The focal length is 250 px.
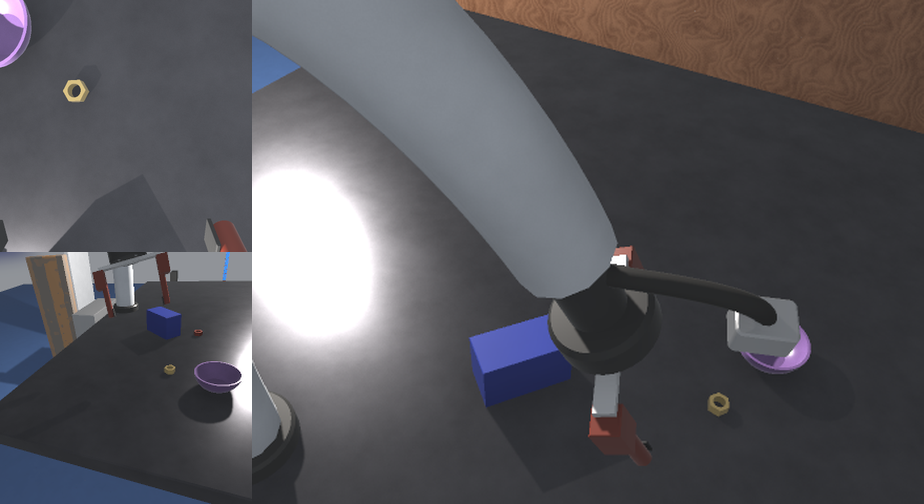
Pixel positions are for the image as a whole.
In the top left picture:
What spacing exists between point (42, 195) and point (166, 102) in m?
0.150

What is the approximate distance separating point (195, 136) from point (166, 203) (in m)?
0.066

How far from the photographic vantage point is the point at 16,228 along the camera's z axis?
0.257 m

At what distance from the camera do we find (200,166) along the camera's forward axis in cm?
22.2

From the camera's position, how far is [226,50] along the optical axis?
8.58 inches

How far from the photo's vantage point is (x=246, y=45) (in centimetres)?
21.4

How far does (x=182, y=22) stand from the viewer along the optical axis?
225 millimetres

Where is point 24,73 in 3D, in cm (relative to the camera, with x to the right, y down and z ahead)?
(-10.1, -5.2, 25.6)

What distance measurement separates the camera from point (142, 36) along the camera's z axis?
0.232 meters

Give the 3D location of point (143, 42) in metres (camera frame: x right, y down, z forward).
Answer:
(0.017, -0.077, 0.232)

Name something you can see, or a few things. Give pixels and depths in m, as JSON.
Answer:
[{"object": "nut", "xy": [70, 88], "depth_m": 0.240}]

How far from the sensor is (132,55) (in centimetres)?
23.4

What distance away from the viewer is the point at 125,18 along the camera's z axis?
0.235 metres

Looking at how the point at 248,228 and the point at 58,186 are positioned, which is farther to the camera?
the point at 58,186

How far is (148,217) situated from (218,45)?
165mm

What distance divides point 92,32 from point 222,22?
0.386 feet
